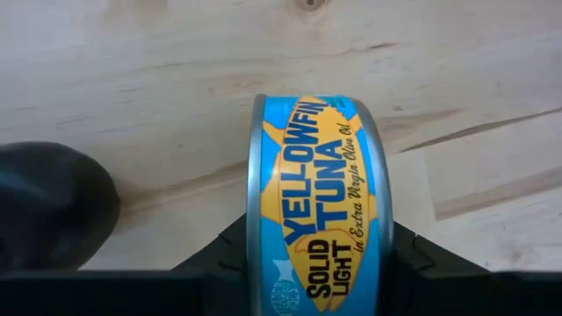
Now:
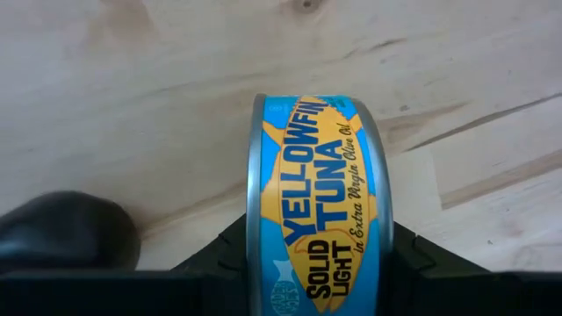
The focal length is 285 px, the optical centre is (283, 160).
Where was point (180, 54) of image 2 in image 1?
[188, 36]
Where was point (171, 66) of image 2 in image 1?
[179, 45]
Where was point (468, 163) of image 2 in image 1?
[462, 172]
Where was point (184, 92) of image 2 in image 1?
[188, 71]
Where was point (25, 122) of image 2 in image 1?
[33, 83]
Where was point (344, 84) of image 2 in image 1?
[340, 79]
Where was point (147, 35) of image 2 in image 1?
[161, 16]
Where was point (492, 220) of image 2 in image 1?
[489, 238]
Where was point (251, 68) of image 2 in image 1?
[253, 55]
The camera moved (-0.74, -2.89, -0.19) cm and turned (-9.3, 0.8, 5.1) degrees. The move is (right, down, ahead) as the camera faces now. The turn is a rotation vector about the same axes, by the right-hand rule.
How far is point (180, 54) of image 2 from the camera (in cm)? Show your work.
Same point in image 1: (188, 36)
Lens distortion: small
Corrected for the turn = (188, 36) rotated by (9.3, -0.8, -5.1) degrees = (161, -14)
Disparity in y = -14 − 54 = -68 px
Pixels from centre = -14 − 160 = -174 px
Depth = (focal length × move down − pixels from centre × move ahead) ÷ disparity = (285 × (-2.89) − (-174) × (-0.19)) ÷ (-68) = (-823.65 − 33.06) ÷ (-68) = -856.71 ÷ (-68) = 12.6 cm
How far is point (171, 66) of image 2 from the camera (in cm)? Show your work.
Same point in image 1: (179, 45)
Lens distortion: small
Corrected for the turn = (179, 45) rotated by (9.3, -0.8, -5.1) degrees = (153, -3)
Disparity in y = -3 − 66 = -69 px
Pixels from centre = -3 − 160 = -163 px
Depth = (focal length × move down − pixels from centre × move ahead) ÷ disparity = (285 × (-2.89) − (-163) × (-0.19)) ÷ (-69) = (-823.65 − 30.97) ÷ (-69) = -854.62 ÷ (-69) = 12.4 cm
